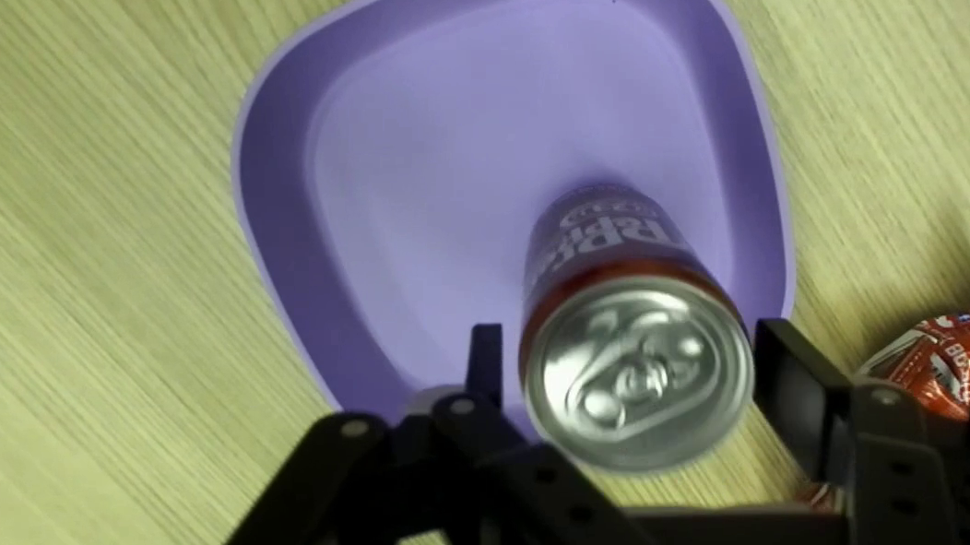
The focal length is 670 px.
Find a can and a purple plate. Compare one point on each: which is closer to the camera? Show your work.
Can: pixel (633, 354), depth ≈ 14.9 cm
Purple plate: pixel (511, 79), depth ≈ 24.5 cm
Comparison: 14.9 < 24.5
Closer to the camera: can
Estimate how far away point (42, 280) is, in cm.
29.0
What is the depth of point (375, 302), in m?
0.28
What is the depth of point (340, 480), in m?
0.10
